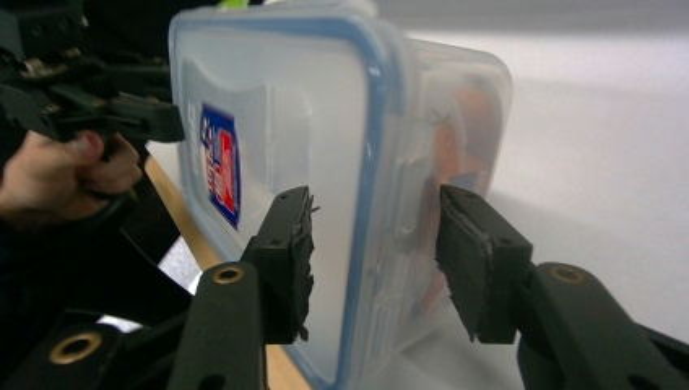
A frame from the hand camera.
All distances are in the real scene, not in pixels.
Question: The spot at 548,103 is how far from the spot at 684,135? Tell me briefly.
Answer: Around 6 cm, point to point.

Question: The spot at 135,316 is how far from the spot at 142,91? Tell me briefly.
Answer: Around 34 cm, point to point.

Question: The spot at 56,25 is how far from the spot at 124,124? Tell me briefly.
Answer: Around 8 cm, point to point.

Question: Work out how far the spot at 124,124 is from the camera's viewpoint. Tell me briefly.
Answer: Depth: 21 cm.

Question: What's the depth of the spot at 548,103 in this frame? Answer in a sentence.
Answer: The depth is 18 cm.

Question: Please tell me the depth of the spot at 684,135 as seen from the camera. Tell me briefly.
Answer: Maybe 14 cm.

